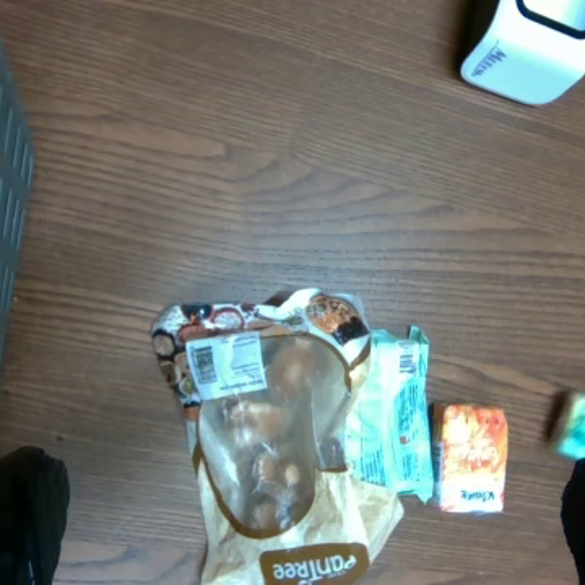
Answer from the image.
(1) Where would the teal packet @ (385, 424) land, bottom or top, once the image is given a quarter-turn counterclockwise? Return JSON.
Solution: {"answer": "top"}
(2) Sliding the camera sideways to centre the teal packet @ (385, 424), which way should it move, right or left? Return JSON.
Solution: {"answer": "right"}
